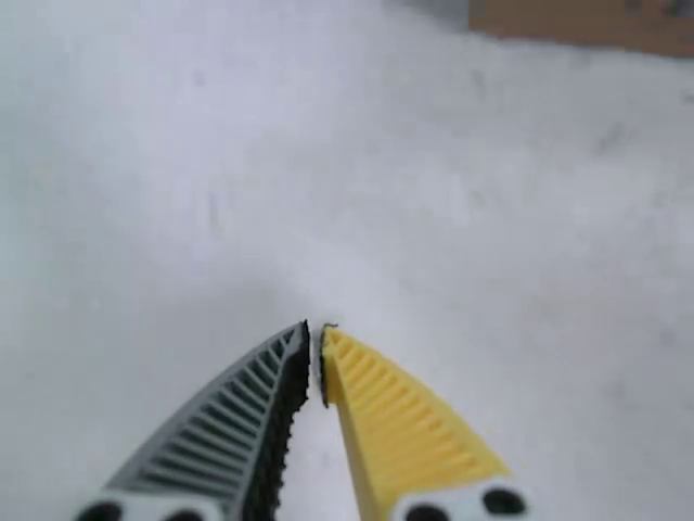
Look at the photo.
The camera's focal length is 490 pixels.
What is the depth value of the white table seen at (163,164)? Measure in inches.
6.1
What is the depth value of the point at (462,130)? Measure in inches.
5.7
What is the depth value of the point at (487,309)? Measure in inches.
5.6
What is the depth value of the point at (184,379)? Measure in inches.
6.0
